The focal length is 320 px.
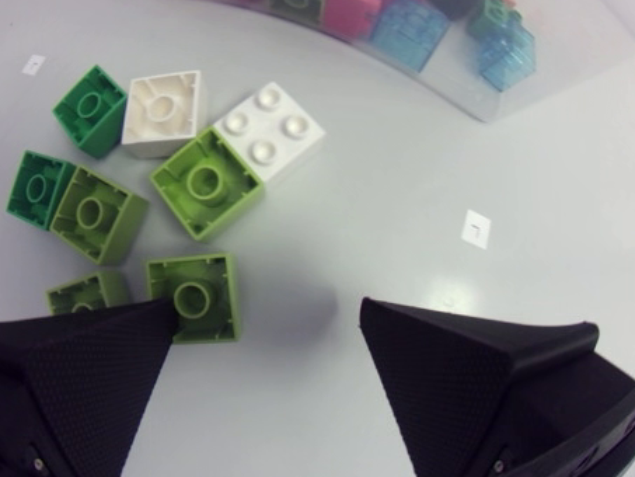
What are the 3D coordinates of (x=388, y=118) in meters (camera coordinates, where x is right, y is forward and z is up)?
(0.035, 0.142, 0.056)

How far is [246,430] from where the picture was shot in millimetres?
122

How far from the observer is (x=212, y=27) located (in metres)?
0.14

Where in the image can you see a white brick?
(269,128)

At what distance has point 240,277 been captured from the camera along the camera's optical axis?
0.13m

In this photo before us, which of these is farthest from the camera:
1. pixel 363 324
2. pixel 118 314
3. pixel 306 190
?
pixel 306 190

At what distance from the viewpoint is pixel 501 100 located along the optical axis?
4.83 inches

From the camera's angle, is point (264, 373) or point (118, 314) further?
point (264, 373)

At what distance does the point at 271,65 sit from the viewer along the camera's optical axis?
0.452 feet

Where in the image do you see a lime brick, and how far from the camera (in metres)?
(191,295), 0.110 metres

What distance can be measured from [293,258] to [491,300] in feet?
0.33

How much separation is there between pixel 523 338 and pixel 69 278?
171 millimetres

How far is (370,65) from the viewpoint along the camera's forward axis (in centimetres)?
14.4

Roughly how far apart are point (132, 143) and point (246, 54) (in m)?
0.07

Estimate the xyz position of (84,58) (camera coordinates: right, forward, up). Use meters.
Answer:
(-0.132, 0.126, 0.106)

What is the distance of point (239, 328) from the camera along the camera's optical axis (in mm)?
105

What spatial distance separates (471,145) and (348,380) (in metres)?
0.13

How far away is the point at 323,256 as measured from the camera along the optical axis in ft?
0.44

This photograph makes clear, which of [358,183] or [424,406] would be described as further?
[358,183]
